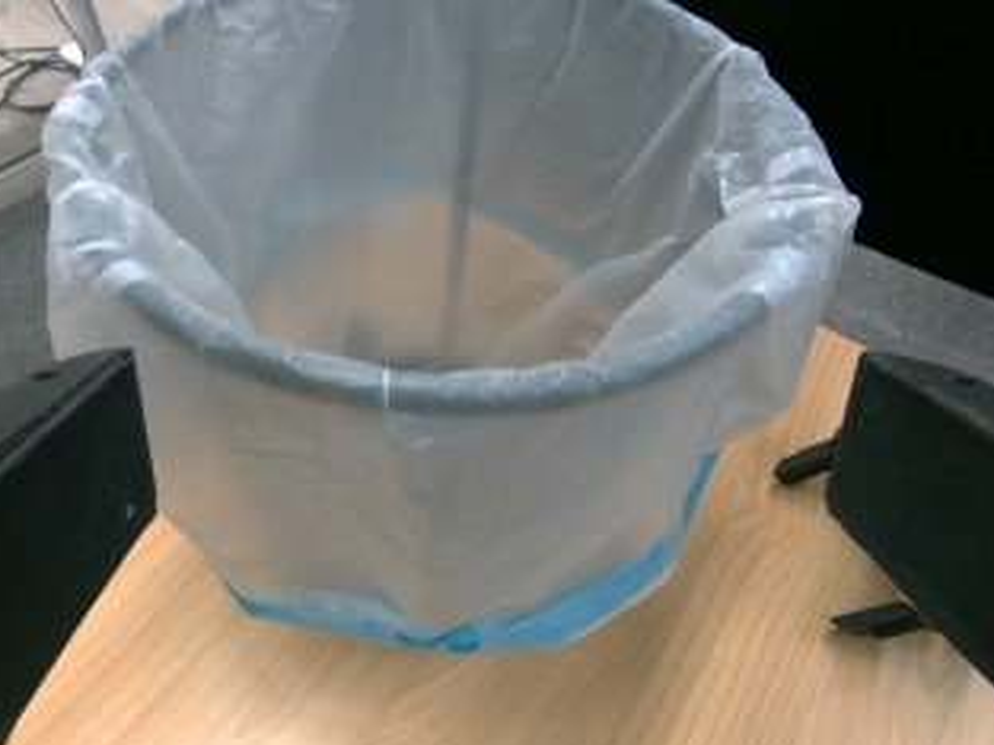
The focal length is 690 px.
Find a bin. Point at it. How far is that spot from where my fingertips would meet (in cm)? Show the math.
Where the fingertips would meet: at (507, 394), depth ≈ 11.2 cm
Bin: at (453, 227), depth ≈ 38.9 cm
Forward = object depth - fingertip depth = 38.9 - 11.2 = 27.7 cm
Right of the fingertips ≈ -0.6 cm
Down from the fingertips ≈ -8.9 cm
Total distance = √(forward² + right² + down²) = √(27.7² + (-0.6)² + (-8.9)²) = 29.1 cm
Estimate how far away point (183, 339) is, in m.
0.163
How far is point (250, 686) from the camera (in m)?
0.365
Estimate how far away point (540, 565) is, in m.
0.221
